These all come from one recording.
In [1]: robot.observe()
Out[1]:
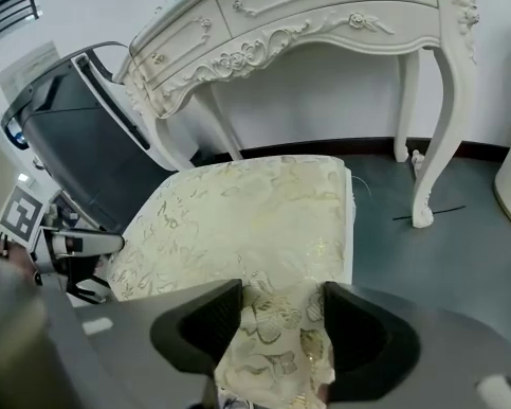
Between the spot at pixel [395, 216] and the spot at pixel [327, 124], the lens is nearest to the spot at pixel [395, 216].
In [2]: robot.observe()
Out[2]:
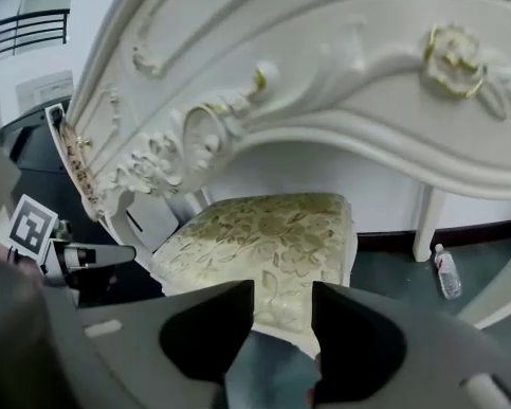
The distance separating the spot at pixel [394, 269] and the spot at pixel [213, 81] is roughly 703 millimetres.
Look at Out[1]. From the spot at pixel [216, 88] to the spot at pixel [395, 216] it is 1008 millimetres.
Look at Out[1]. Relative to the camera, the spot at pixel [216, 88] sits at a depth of 740 millimetres.
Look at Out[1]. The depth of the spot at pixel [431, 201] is 397 millimetres.
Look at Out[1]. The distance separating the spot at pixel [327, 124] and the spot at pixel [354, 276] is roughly 683 millimetres.
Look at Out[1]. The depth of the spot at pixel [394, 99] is 452 millimetres.
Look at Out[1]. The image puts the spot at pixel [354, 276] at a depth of 406 millimetres.
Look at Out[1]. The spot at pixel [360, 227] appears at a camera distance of 490 millimetres.
